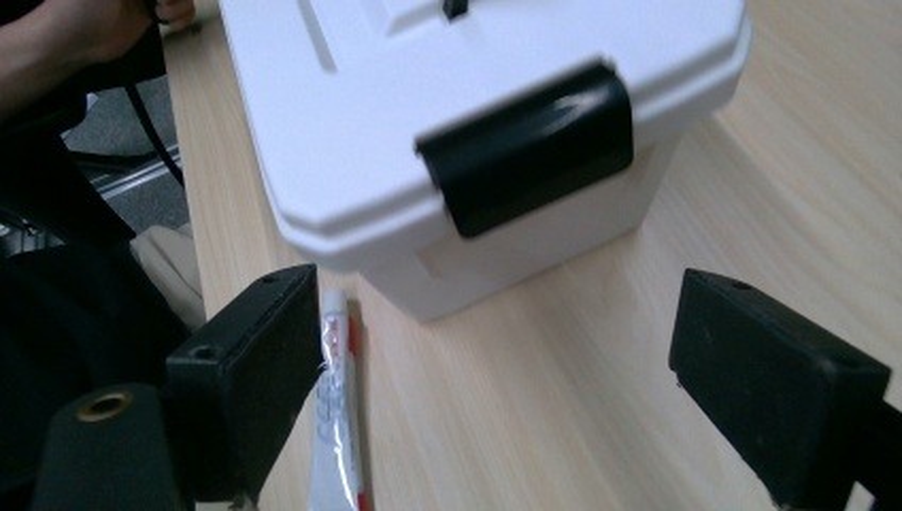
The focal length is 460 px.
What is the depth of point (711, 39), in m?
0.147
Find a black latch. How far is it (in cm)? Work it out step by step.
Position in the image: (509, 160)
Endpoints: (442, 190), (630, 105)
Apparent size = √((630 − 442)² + (190 − 105)²) = 206 px
True size ≈ 6.5 cm
Distance from the camera = focal length × true size / apparent size = 460 × 6.5 / 206 = 14.5 cm
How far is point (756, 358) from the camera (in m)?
0.075
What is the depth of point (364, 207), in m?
0.149
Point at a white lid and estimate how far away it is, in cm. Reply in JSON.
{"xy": [364, 71], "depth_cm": 16.9}
